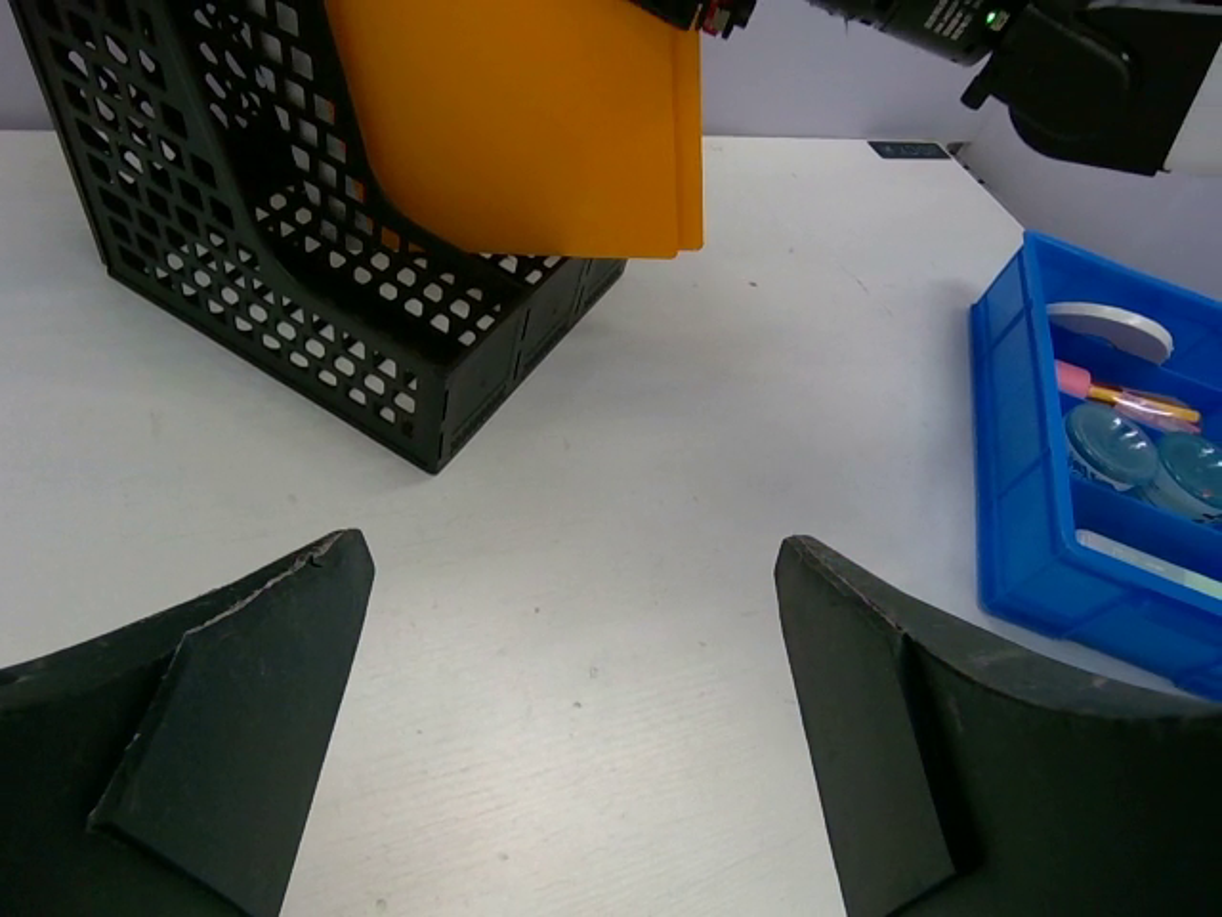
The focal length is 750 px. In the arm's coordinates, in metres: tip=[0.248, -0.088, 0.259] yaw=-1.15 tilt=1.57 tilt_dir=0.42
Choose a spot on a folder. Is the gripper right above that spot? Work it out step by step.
Folder: at (531, 125)
Spot straight below the gripper: (456, 842)
Offset right in the picture ~ -0.016 m, after correcting for the viewing angle (in raw pixels, the point is right of the landing spot)
Offset up in the picture ~ 0.313 m
Picture right, in the arm's axes = (cos(yaw), sin(yaw)) = (cos(-1.15), sin(-1.15)) = (0.408, -0.913)
Picture up, in the arm's axes = (-sin(yaw), cos(yaw)) = (0.913, 0.408)
Move = offset right * picture right + offset up * picture up = -0.016 * (0.408, -0.913) + 0.313 * (0.913, 0.408) = (0.279, 0.142) m
Target = tip + move = (0.248, -0.088) + (0.279, 0.142) = (0.527, 0.054) m
Length of the move = sqrt(0.279**2 + 0.142**2) = 0.313 m
Lined up (within 0.02 m)? 0.313 >= 0.02, so no
